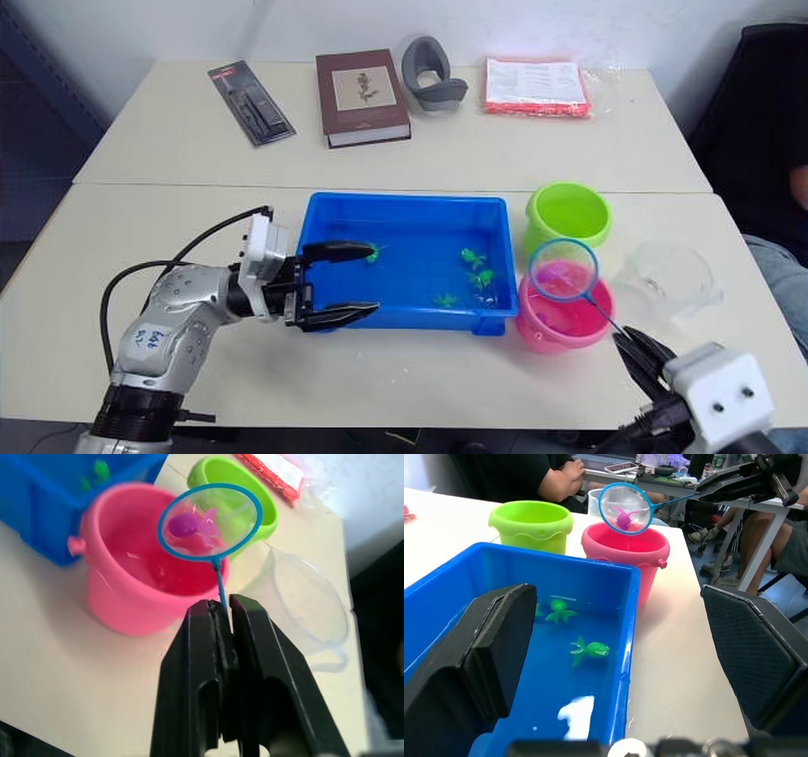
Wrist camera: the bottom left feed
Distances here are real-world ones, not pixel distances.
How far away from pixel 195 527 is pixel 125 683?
0.469 feet

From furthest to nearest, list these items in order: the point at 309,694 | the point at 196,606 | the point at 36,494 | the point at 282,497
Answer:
1. the point at 282,497
2. the point at 36,494
3. the point at 196,606
4. the point at 309,694

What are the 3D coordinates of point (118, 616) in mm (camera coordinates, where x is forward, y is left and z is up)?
(209, 71, -11)

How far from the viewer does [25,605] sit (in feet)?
0.68

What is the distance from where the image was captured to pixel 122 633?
0.755 ft

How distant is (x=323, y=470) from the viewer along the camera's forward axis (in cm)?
65.7

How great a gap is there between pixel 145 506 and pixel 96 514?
48 millimetres

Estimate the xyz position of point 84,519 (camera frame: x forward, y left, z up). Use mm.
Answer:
(175, 84, 60)

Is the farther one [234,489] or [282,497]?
[282,497]

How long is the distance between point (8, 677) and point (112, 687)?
74mm

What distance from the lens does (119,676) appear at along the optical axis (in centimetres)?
21.4

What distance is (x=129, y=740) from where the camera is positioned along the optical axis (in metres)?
0.19

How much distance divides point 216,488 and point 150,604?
10.4cm

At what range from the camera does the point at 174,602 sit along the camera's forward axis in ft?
0.57

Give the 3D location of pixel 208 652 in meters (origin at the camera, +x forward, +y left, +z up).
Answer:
(0.061, -0.002, -0.012)

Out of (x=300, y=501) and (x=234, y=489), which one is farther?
(x=300, y=501)

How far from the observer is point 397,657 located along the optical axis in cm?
73.6

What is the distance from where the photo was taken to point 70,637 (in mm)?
210

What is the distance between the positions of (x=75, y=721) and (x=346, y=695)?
1.143ft

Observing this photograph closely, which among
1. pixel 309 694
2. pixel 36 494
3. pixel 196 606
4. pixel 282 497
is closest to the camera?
pixel 309 694

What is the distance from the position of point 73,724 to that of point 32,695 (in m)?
0.04

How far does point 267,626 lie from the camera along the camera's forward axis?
68mm
